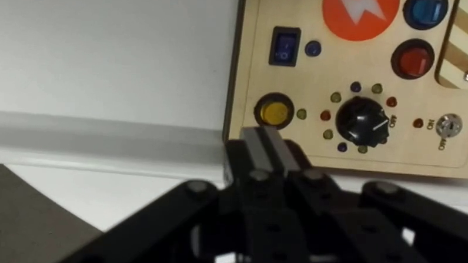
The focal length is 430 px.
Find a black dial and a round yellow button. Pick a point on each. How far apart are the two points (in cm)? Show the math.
Black dial: at (362, 121), depth ~ 24.5 cm
Round yellow button: at (274, 112), depth ~ 25.5 cm
Offset in the image plane ~ 4.8 cm
Depth offset = 25.5 - 24.5 = 1.0 cm
Straight-line distance = sqrt(offset in the image plane**2 + depth offset**2) = sqrt(4.8**2 + 1.0**2) = 4.9 cm
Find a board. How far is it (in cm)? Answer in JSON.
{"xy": [425, 155], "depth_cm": 25.8}
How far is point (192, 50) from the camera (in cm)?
27.0
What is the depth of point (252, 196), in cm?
11.9
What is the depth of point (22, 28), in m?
0.267
